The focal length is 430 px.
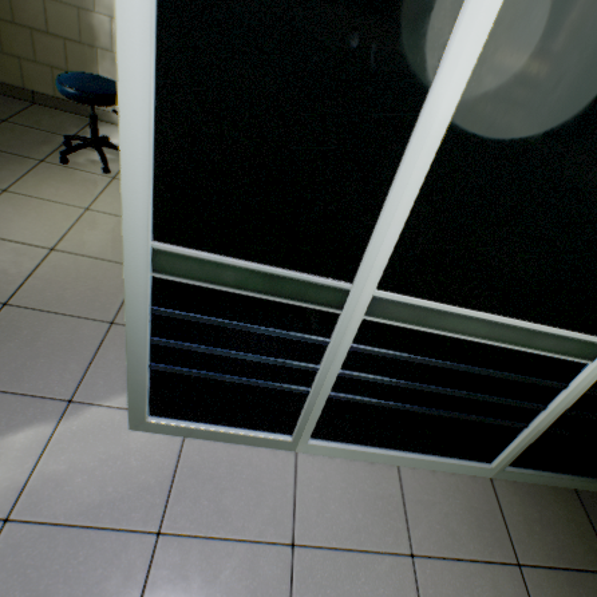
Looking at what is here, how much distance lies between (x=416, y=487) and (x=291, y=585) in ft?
2.38

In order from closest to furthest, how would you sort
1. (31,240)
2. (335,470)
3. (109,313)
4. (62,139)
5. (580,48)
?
1. (580,48)
2. (335,470)
3. (109,313)
4. (31,240)
5. (62,139)

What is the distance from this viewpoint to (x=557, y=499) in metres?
2.05

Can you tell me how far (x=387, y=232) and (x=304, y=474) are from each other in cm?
119

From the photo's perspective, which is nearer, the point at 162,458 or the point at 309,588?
the point at 309,588

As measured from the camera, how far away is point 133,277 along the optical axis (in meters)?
1.36

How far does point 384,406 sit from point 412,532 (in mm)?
567

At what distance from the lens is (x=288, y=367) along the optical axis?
1.63 metres

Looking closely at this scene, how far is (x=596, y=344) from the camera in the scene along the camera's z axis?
1.49 meters

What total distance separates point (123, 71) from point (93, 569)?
1.51 metres

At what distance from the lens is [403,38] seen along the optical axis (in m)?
0.95

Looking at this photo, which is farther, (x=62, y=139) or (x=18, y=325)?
(x=62, y=139)

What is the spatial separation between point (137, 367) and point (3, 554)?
0.71m

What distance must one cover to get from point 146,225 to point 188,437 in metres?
1.04

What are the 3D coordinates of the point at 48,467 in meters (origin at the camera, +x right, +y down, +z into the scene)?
(-0.94, 0.65, 1.69)

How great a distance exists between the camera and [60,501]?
1.61 m

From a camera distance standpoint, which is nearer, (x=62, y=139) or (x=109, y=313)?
(x=109, y=313)

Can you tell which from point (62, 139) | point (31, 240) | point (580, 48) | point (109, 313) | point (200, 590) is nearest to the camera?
point (580, 48)

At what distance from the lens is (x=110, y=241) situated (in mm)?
2815

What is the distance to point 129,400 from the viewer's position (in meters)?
1.74

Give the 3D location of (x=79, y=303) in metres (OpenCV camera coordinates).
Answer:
(-1.14, 0.03, 2.36)

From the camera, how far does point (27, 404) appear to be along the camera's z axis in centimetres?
187

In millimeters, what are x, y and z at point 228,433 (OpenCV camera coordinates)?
(-296, 586, 1871)
